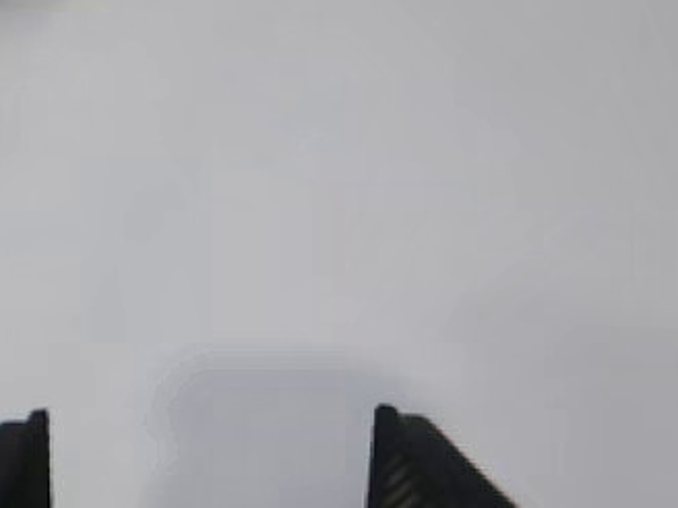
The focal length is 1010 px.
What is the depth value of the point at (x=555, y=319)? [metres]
approx. 0.463 metres
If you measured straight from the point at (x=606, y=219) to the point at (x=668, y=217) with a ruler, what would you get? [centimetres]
approx. 3.1 centimetres
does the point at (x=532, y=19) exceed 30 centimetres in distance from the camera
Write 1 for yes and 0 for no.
1
